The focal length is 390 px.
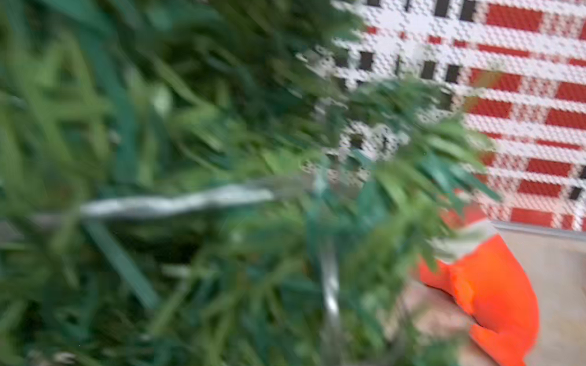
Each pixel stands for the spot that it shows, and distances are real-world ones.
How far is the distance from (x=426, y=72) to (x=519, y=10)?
0.397ft

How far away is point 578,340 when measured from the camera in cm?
32.5

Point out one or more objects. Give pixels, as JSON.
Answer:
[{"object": "twisted silvery string light", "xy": [174, 204]}]

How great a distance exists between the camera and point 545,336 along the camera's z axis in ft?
1.082

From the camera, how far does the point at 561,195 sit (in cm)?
52.4

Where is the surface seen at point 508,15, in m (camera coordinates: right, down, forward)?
(0.253, -0.182, 0.438)

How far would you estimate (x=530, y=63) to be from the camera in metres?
0.456

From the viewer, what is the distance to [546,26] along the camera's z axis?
434 millimetres

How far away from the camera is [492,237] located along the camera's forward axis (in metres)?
0.338

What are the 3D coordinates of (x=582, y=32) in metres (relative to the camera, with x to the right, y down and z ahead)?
(0.343, -0.169, 0.428)

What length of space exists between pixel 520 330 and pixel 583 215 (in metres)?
0.353

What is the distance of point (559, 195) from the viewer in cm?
52.5

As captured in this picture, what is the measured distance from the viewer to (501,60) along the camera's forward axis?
18.16 inches
